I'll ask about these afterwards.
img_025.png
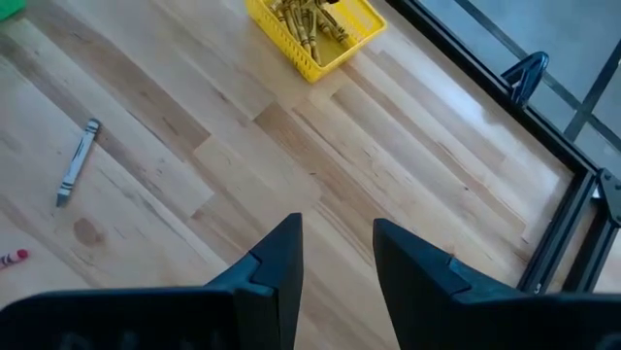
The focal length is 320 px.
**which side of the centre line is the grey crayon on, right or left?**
left

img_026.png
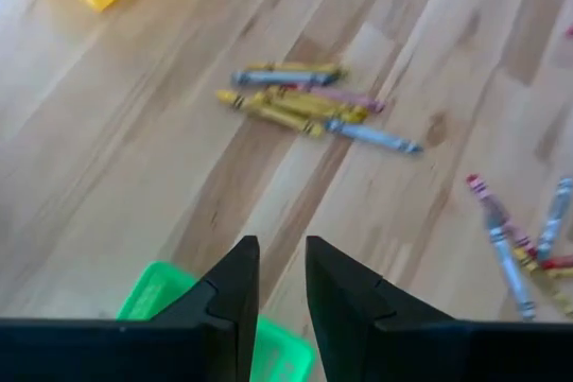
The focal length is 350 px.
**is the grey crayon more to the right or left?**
right

